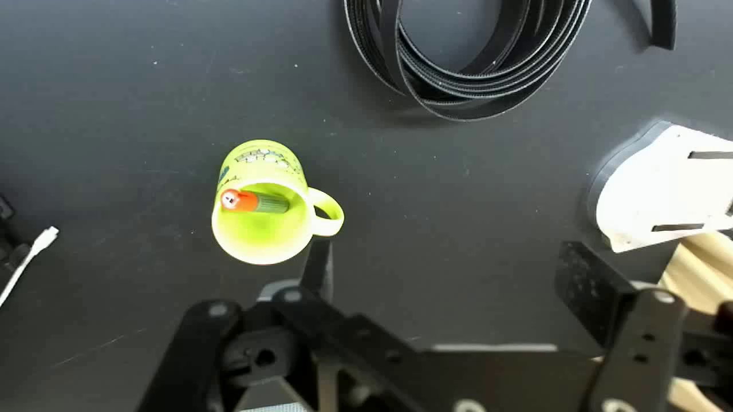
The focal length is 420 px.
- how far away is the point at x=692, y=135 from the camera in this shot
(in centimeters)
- 53.4 centimeters.
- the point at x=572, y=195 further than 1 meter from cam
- No.
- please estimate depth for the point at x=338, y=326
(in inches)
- 3.7 inches.
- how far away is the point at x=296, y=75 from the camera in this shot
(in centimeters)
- 40.2 centimeters.
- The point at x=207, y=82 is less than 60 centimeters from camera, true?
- Yes.
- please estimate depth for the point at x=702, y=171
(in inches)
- 21.6 inches.
